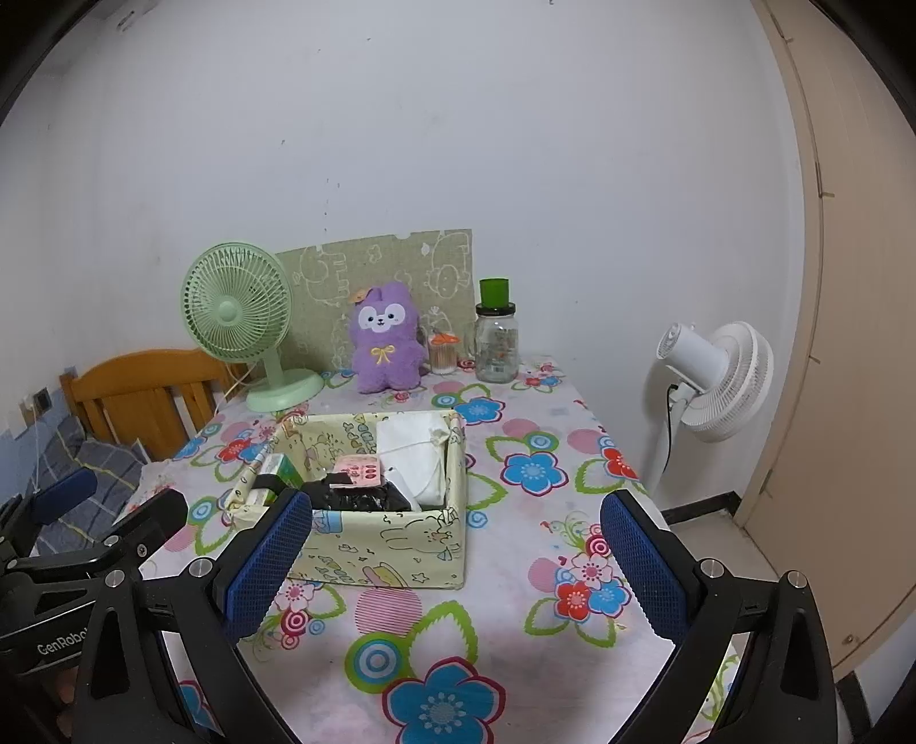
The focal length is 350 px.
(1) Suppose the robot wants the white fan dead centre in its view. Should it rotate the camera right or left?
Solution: Right.
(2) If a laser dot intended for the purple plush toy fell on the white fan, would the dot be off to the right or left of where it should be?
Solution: Right.
